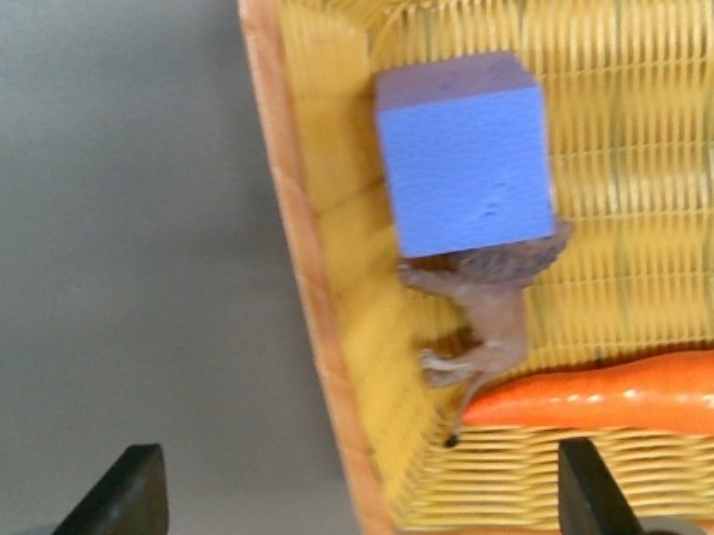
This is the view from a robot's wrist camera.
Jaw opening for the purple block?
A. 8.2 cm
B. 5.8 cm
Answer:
B.
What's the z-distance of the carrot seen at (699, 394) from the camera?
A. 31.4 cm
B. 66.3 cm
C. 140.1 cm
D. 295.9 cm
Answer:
A.
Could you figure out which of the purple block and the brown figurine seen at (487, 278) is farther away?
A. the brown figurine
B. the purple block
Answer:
A.
